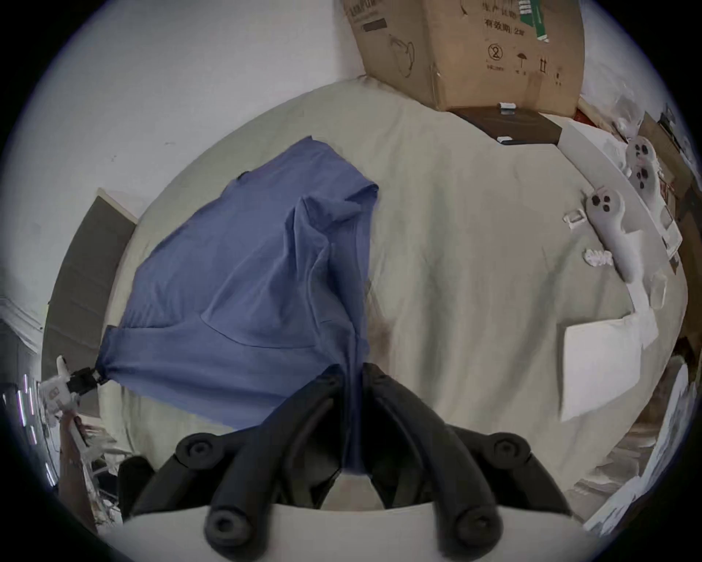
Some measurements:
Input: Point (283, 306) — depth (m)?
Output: 0.195 m
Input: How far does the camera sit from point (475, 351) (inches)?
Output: 5.4 in
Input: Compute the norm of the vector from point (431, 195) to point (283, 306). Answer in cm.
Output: 19.6 cm
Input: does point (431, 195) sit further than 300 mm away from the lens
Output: No
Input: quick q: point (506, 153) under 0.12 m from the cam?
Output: No
